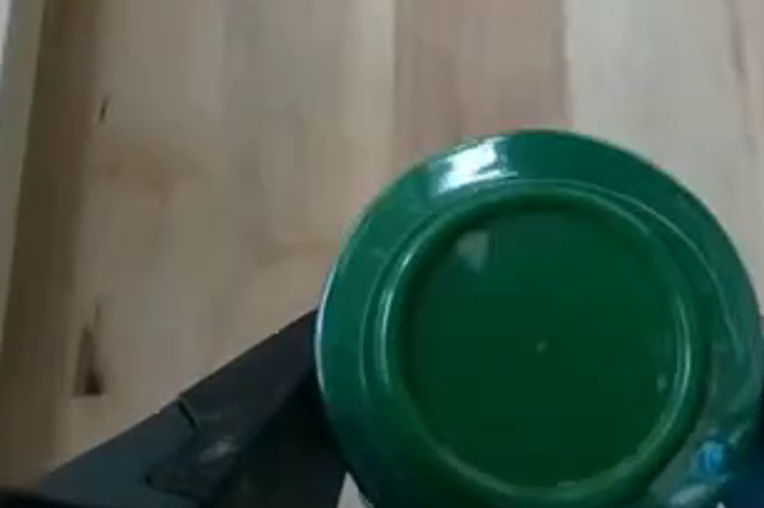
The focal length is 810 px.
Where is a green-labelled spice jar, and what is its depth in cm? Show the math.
Location: (541, 334)
Edge pixels: (335, 426), (750, 287)
Size in pixels = √((750 - 335)² + (426 - 287)²) = 438 px
Physical size ≈ 4.3 cm
Depth = focal length · physical size / size in pixels = 810 · 4.3 / 438 = 8.0 cm
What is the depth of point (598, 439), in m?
0.076
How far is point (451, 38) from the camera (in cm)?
20.4
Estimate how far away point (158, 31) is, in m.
0.207
